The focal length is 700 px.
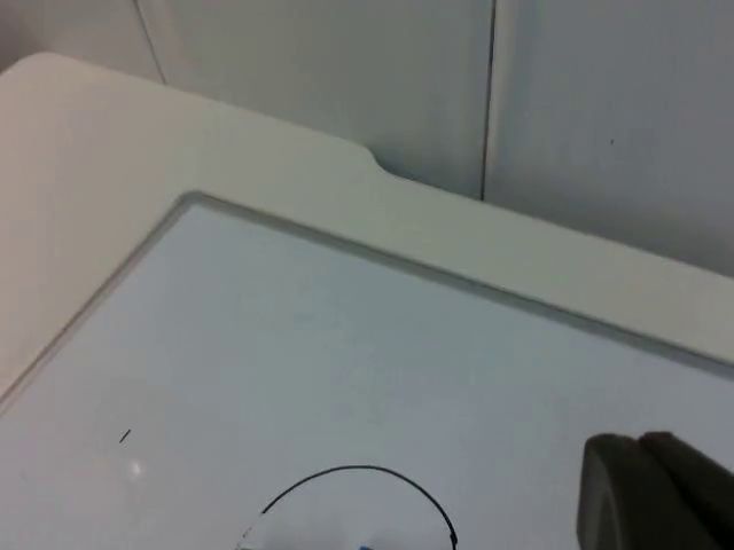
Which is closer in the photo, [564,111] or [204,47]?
[564,111]

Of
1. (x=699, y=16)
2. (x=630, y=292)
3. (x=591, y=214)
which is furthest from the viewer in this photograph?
(x=591, y=214)

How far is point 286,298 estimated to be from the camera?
0.60 meters

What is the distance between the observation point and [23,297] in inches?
24.99

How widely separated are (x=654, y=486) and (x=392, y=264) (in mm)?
517

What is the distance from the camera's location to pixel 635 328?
0.55 metres

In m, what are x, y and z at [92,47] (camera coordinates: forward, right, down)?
(0.838, -0.325, -0.294)

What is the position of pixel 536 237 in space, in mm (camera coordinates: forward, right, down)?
(620, 151, -50)

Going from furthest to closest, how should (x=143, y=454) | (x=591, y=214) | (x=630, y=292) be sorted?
(x=591, y=214), (x=630, y=292), (x=143, y=454)

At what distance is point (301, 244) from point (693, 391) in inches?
13.42

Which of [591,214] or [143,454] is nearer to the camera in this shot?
[143,454]

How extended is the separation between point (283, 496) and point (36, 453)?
197 millimetres

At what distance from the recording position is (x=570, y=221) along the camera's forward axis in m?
0.67

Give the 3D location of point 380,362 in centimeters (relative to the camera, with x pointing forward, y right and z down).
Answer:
(55.0, 1.1, 5.4)

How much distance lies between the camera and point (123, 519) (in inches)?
19.43

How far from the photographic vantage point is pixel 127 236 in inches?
26.34

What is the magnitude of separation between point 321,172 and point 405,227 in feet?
0.38

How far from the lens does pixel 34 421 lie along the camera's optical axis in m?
0.55

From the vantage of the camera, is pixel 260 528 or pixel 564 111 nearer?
pixel 260 528

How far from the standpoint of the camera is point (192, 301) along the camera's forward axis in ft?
1.99

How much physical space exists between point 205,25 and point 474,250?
0.35 m

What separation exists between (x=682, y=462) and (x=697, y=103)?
0.49 metres

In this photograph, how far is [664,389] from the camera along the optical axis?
0.51 metres
